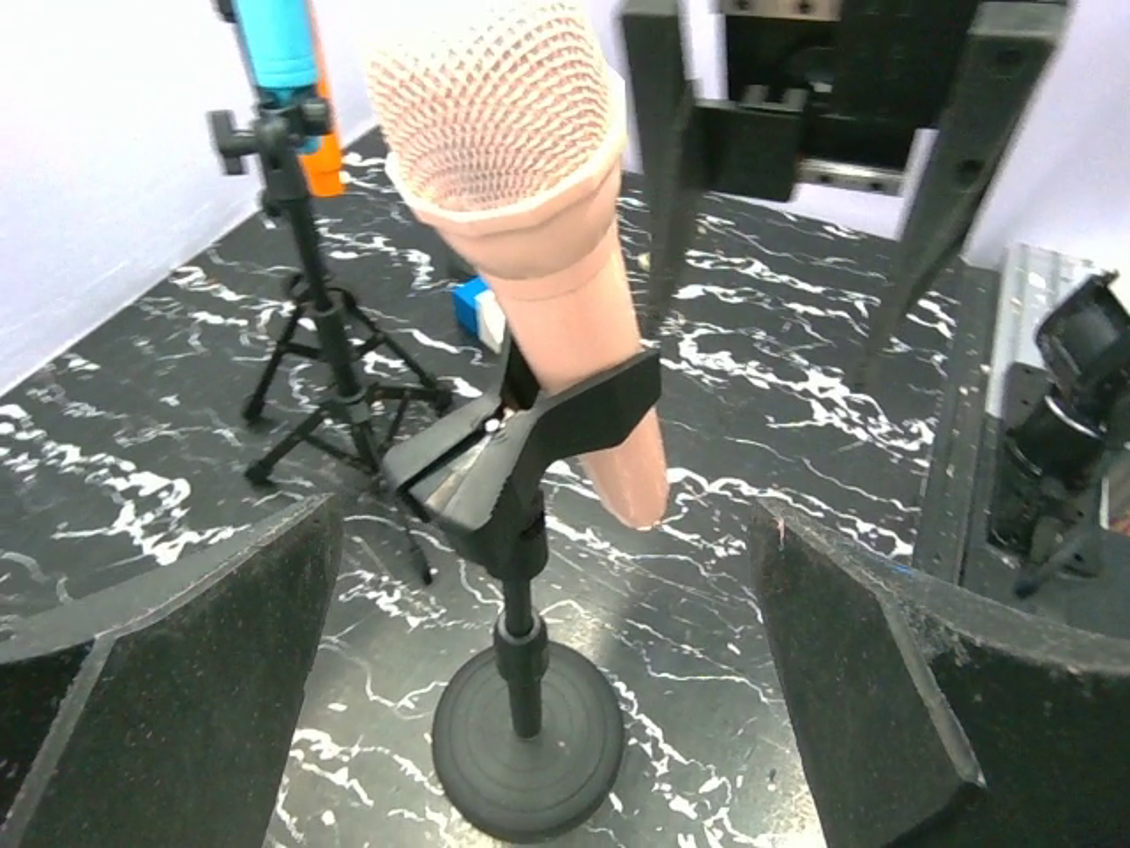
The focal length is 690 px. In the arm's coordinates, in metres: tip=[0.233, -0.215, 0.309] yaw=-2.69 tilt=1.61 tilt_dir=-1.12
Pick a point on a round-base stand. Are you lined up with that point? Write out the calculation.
Round-base stand: at (523, 748)
Where the gripper would land, going straight down: (546, 830)
Error right in the image ~ -0.013 m
Error up in the image ~ 0.042 m
Image right, in the arm's axes = (cos(yaw), sin(yaw)) = (cos(-2.69), sin(-2.69)) = (-0.900, -0.436)
Image up, in the arm's axes = (-sin(yaw), cos(yaw)) = (0.436, -0.900)
Move = error right * image right + error up * image up = -0.013 * (-0.900, -0.436) + 0.042 * (0.436, -0.900) = (0.030, -0.032) m
Goal = tip + move = (0.233, -0.215) + (0.030, -0.032) = (0.263, -0.247) m
Length of the move = sqrt(0.030**2 + (-0.032)**2) = 0.044 m
Lined up (within 0.02 m)? 0.044 >= 0.02, so no
